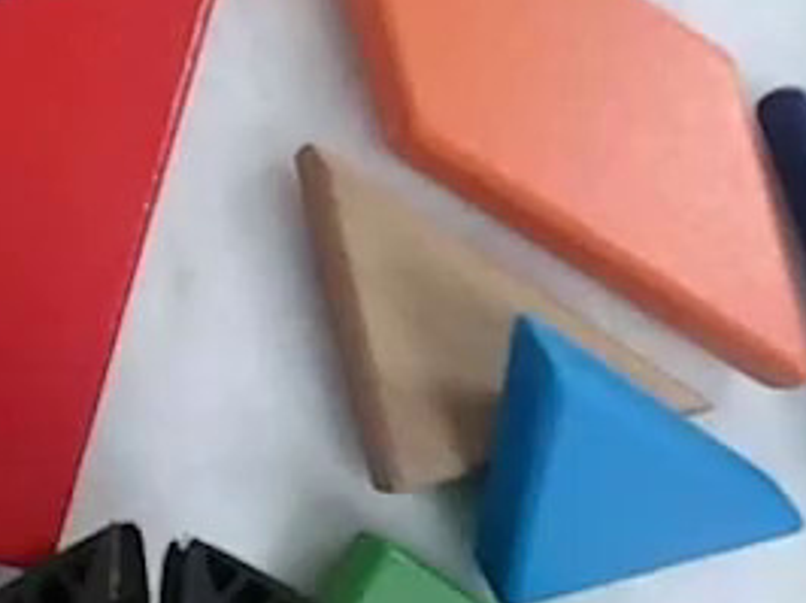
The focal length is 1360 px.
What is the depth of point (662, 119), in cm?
13.1
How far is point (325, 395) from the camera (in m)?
0.13
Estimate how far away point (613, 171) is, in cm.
13.0
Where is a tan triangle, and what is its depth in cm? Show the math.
Location: (422, 307)
Edges: (374, 481), (507, 274)
Size in pixels = √((507 − 374)² + (481 − 274)²) = 246 px
Actual size ≈ 2.3 cm
Distance from the camera = focal length × actual size / size in pixels = 1360 × 2.3 / 246 = 12.7 cm
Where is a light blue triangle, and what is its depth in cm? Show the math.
Location: (613, 489)
Edges: (541, 598), (668, 409)
Size in pixels = √((668 − 541)² + (598 − 409)²) = 228 px
Actual size ≈ 2.1 cm
Distance from the camera = focal length × actual size / size in pixels = 1360 × 2.1 / 228 = 12.5 cm
